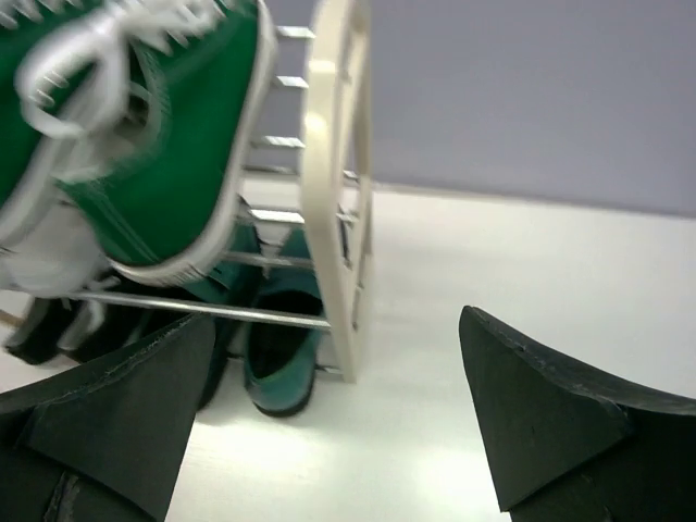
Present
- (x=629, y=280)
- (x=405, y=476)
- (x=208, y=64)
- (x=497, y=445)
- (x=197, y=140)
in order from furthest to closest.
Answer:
(x=629, y=280), (x=405, y=476), (x=208, y=64), (x=197, y=140), (x=497, y=445)

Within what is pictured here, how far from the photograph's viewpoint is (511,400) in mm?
102

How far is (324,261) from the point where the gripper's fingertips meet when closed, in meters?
0.122

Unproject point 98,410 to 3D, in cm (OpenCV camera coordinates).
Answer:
(-4.8, 2.8, 8.1)

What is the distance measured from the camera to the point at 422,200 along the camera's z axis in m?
0.670

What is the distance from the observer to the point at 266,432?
0.517m

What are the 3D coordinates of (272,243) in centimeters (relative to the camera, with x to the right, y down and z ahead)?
(-11.3, -3.1, 62.6)

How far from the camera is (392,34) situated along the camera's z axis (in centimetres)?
47.8

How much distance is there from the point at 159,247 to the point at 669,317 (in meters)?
0.631

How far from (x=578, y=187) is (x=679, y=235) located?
0.160 m

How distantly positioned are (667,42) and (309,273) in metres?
0.443

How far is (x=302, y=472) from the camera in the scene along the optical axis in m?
0.494

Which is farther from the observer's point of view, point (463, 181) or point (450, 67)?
point (463, 181)

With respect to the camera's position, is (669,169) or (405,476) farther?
(669,169)

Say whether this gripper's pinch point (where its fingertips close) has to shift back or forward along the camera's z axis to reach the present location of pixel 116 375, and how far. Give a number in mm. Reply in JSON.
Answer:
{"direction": "back", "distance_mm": 60}

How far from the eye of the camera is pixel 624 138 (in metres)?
0.541

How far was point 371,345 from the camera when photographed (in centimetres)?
56.3

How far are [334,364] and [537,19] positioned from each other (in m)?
0.451

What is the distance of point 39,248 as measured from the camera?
14.21 inches

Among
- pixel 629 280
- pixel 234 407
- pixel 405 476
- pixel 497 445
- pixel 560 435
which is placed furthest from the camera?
pixel 629 280

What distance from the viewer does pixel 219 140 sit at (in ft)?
0.728

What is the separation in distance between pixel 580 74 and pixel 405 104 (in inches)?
8.01

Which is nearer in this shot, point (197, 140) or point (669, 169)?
point (197, 140)

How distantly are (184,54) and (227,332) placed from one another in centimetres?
34.8

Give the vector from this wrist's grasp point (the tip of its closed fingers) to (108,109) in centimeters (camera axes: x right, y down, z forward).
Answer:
(-10.1, -8.7, 3.7)

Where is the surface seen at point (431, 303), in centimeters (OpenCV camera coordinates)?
(11.0, 5.4, 58.7)

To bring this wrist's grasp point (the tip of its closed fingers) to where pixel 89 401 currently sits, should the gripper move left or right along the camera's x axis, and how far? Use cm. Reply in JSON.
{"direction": "left", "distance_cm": 4.3}
